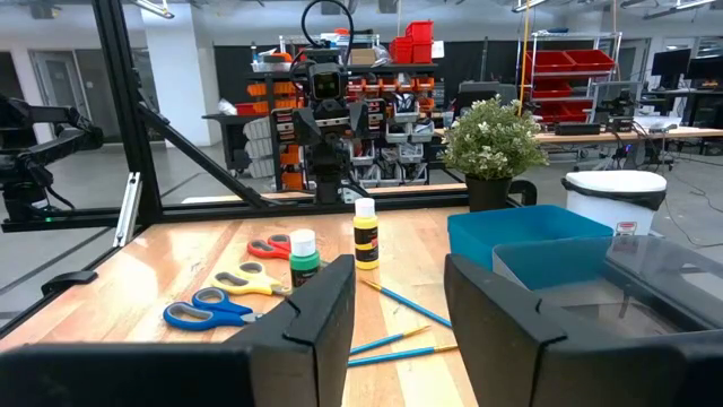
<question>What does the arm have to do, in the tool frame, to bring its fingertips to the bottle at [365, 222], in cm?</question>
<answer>Left: 0.9 centimetres / down: 13.8 centimetres / forward: 36.1 centimetres.</answer>
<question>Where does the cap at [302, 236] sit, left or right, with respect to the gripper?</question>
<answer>Left.</answer>
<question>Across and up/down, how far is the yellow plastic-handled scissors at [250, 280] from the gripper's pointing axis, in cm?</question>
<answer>Left: 16.3 centimetres / down: 20.8 centimetres.</answer>
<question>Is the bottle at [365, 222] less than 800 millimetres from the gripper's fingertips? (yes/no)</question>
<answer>Yes.</answer>
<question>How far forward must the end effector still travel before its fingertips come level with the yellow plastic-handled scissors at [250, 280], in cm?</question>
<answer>Roughly 32.6 centimetres.</answer>
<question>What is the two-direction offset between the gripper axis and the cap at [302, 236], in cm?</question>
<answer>Left: 7.7 centimetres / down: 11.3 centimetres.</answer>
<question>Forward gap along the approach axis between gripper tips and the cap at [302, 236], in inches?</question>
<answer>Roughly 10.3 inches.</answer>
